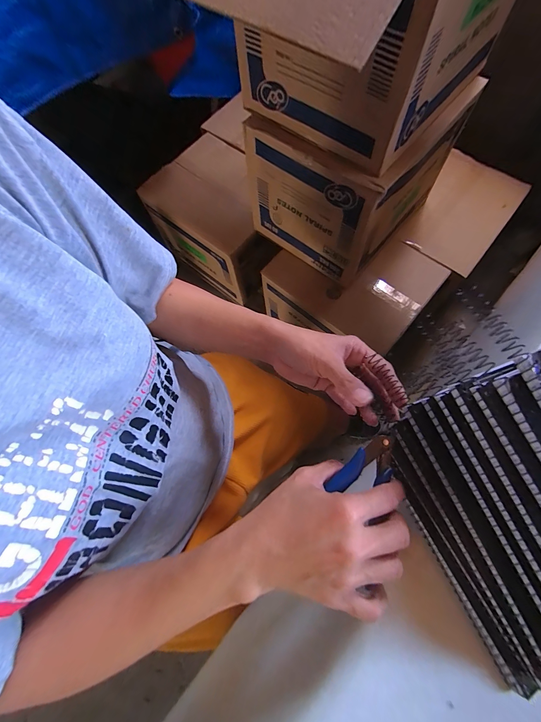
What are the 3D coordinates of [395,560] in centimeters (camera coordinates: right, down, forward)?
(8.9, 14.2, 21.1)

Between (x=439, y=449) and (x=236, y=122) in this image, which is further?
(x=236, y=122)

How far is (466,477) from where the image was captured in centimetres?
22.4

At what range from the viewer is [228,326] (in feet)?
1.054

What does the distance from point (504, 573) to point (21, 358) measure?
1.152 feet

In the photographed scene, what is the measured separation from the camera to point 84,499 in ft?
0.681

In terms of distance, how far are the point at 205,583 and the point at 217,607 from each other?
20 millimetres

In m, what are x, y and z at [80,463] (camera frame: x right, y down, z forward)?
(-0.134, 0.072, 0.207)

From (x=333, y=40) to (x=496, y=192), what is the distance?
2.685ft

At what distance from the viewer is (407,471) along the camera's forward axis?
0.256m

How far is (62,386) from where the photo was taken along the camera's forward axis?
19.1 cm

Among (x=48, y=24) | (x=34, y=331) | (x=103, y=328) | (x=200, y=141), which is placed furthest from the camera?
(x=200, y=141)

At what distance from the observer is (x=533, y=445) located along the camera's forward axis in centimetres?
18.6

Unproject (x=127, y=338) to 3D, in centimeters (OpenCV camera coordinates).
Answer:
(-11.1, -1.8, 23.1)

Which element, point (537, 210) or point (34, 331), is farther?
point (537, 210)

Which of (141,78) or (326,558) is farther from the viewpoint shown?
(141,78)

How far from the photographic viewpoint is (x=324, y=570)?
0.196 m

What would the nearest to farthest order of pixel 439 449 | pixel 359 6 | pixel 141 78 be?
pixel 439 449 < pixel 359 6 < pixel 141 78

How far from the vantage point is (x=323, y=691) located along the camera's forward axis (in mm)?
222

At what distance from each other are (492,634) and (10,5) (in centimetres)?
117.1

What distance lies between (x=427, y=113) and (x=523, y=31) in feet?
2.311

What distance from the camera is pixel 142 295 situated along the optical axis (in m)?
0.318

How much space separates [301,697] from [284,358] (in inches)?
10.68
